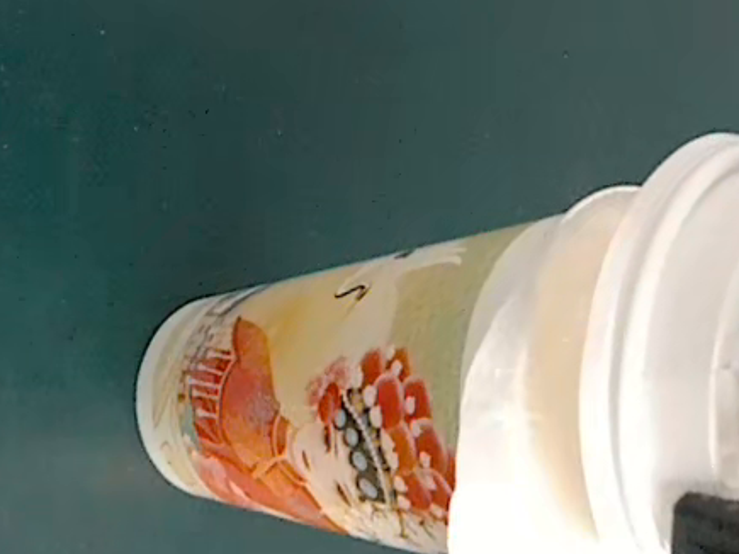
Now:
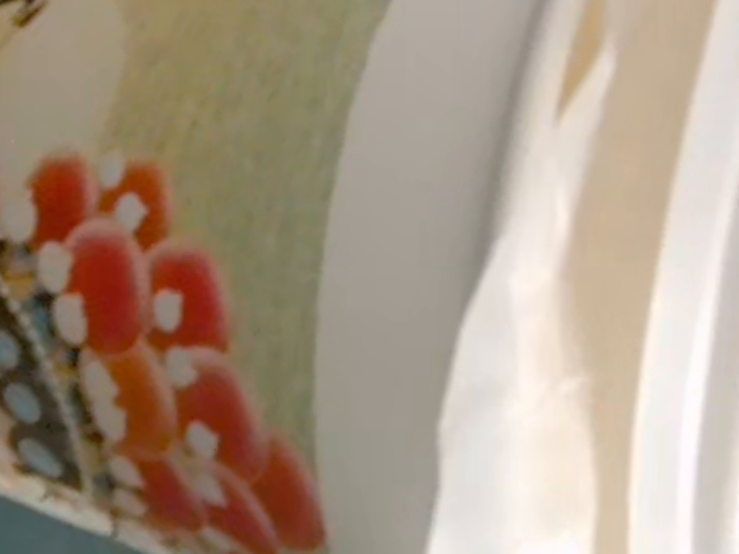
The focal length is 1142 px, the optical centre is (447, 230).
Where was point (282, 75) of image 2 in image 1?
[442, 307]
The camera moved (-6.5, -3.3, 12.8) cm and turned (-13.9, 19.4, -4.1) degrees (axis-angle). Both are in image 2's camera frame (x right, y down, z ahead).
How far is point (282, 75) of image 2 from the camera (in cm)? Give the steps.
Same point in image 1: (442, 307)
Lens distortion: small, but non-square pixels can throw off triangulation
Depth ≈ 9.3 cm
